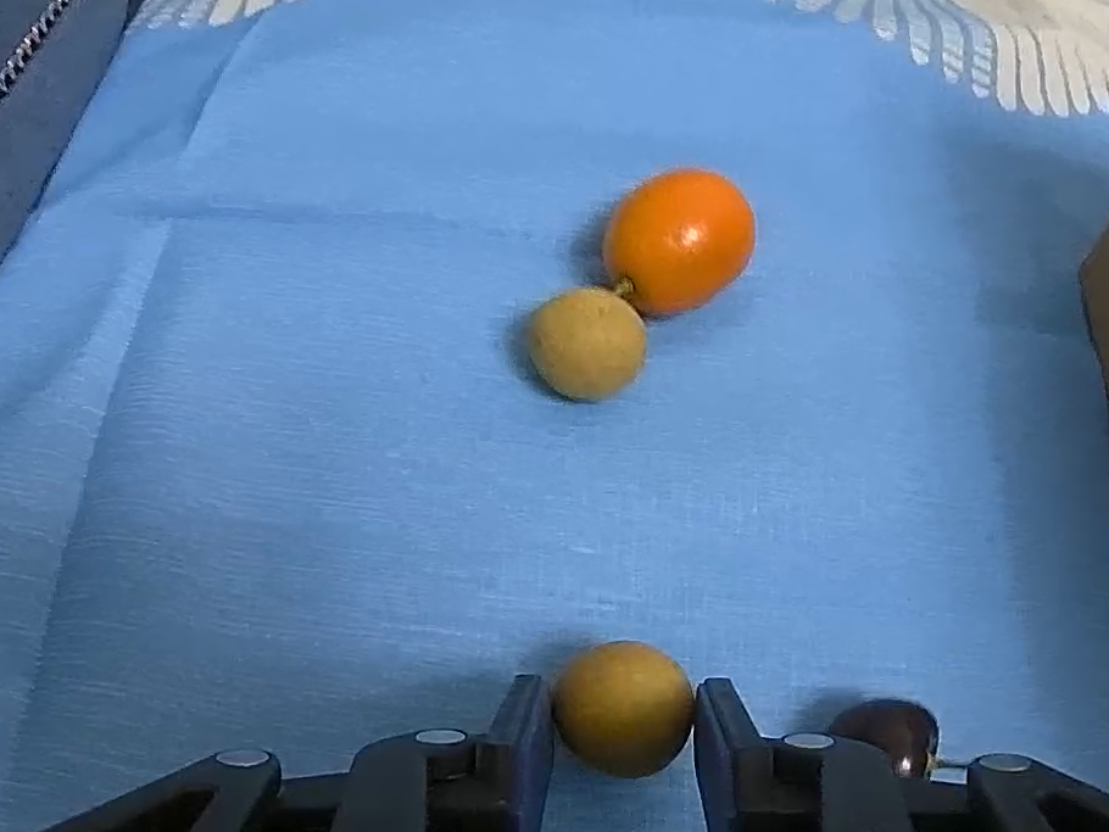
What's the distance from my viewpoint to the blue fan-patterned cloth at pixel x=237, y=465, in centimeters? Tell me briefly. The blue fan-patterned cloth at pixel x=237, y=465 appears at a camera distance of 20.0 centimeters.
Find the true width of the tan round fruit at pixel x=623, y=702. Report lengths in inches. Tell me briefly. The physical width of the tan round fruit at pixel x=623, y=702 comes out to 0.9 inches.
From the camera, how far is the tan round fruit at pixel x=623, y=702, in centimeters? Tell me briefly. The range from the camera to the tan round fruit at pixel x=623, y=702 is 14.3 centimeters.
